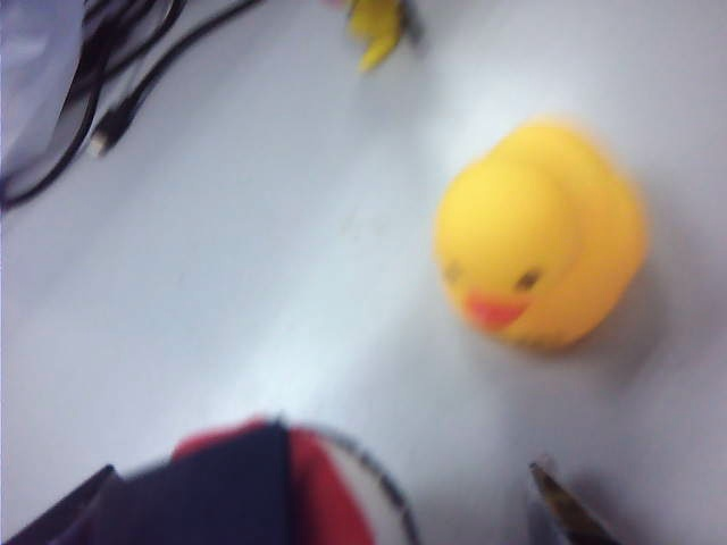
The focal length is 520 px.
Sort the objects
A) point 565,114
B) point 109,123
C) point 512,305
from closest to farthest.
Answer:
point 512,305
point 565,114
point 109,123

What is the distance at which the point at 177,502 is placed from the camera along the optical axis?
7.9 cm

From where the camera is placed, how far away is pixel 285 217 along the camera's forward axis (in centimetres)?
18.0

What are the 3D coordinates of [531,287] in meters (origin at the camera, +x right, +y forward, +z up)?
(0.030, 0.095, -0.003)

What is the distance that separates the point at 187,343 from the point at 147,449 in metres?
0.034

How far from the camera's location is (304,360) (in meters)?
0.148

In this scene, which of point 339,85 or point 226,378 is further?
point 339,85

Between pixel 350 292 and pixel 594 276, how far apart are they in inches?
2.81

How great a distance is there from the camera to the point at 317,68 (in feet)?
0.702

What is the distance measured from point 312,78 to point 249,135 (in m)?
0.035

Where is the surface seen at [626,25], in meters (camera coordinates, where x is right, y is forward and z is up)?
(0.076, 0.153, 0.072)

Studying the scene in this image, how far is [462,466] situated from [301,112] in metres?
0.146

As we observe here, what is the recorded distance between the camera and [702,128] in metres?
0.128

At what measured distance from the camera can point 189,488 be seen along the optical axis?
0.081 m

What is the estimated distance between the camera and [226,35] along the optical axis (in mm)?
264

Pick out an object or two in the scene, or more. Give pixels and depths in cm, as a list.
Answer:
- yellow duck (539, 234): 9.1 cm

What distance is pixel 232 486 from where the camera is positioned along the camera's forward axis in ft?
0.258

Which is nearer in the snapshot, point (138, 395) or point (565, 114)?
point (565, 114)
